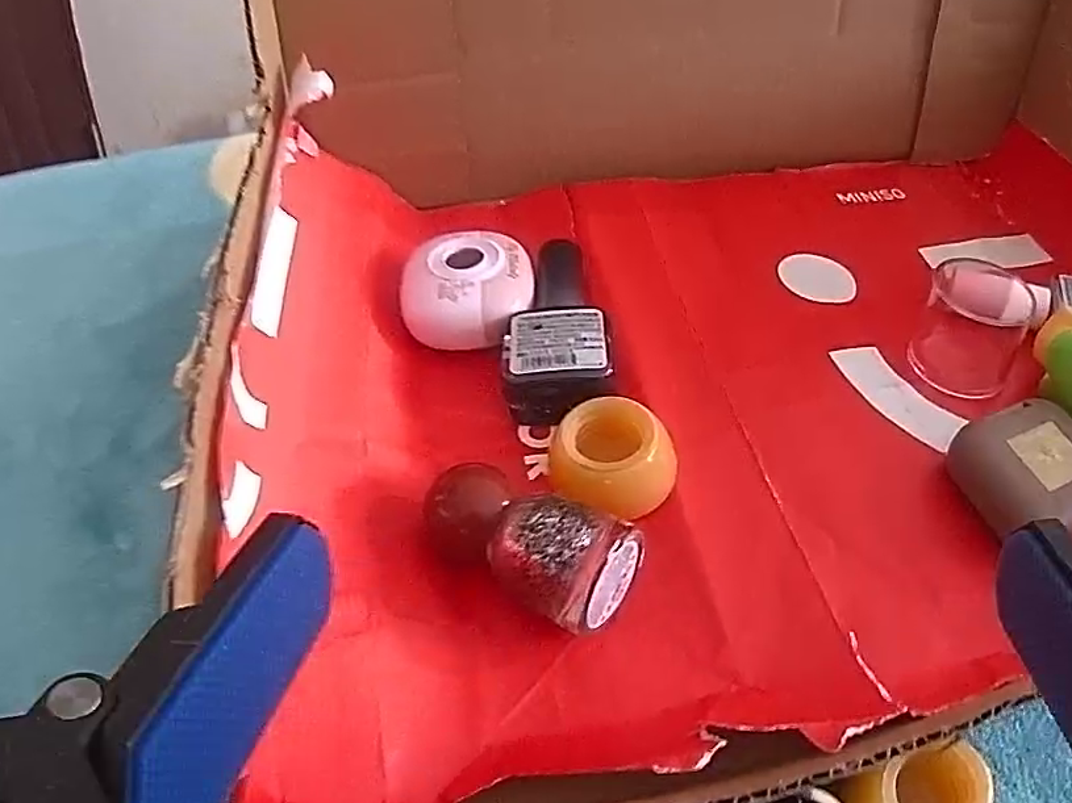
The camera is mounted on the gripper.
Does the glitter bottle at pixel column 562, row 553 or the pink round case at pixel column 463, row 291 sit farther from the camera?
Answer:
the pink round case
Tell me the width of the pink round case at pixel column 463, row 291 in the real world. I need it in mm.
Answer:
~45 millimeters
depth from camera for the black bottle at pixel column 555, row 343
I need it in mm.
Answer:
~247 millimeters
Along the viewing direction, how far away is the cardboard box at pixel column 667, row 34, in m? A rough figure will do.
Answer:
~0.32 meters
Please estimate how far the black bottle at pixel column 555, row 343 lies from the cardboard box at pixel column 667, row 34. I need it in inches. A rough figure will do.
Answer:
~6 inches
